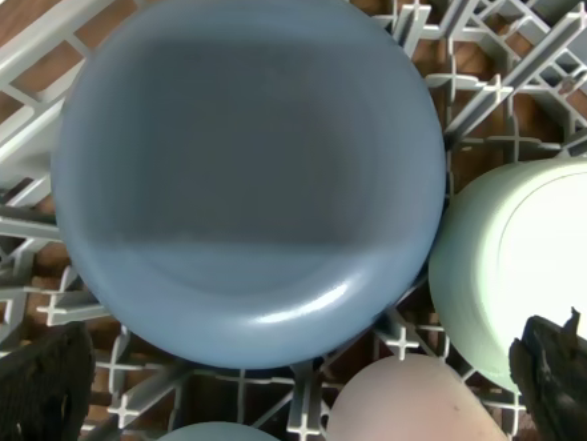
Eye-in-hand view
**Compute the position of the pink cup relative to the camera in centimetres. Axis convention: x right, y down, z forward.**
4.9, 8.5, 18.0

